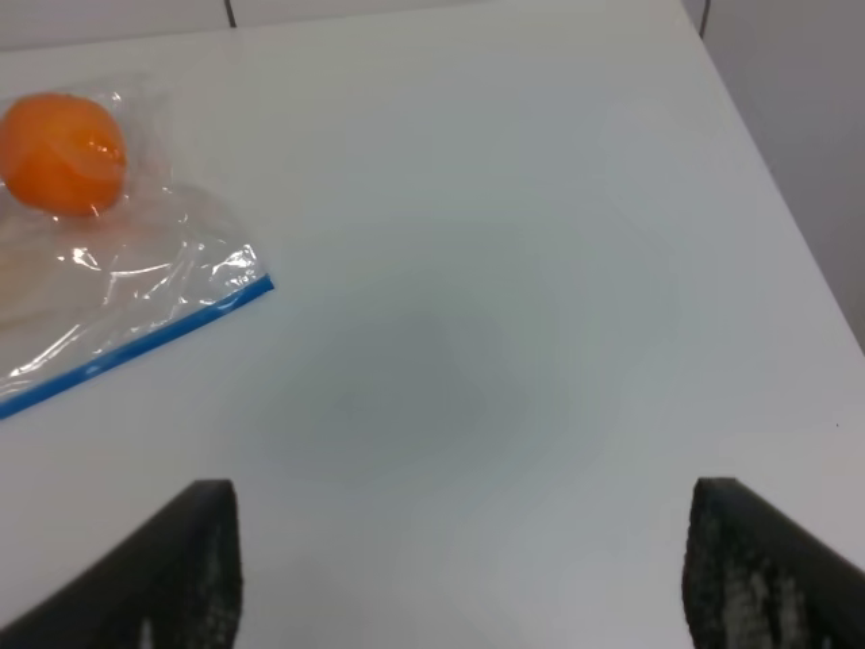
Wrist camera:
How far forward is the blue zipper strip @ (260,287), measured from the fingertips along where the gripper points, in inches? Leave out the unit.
14.5

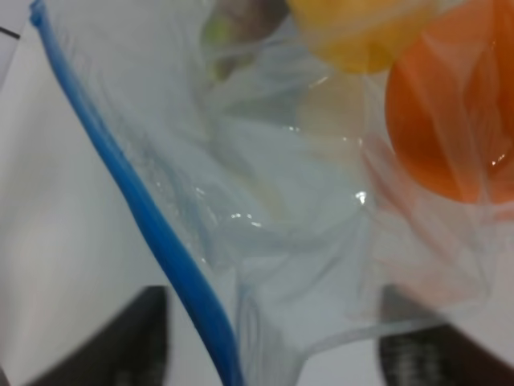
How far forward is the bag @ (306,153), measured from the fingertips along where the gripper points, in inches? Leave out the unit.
7.6

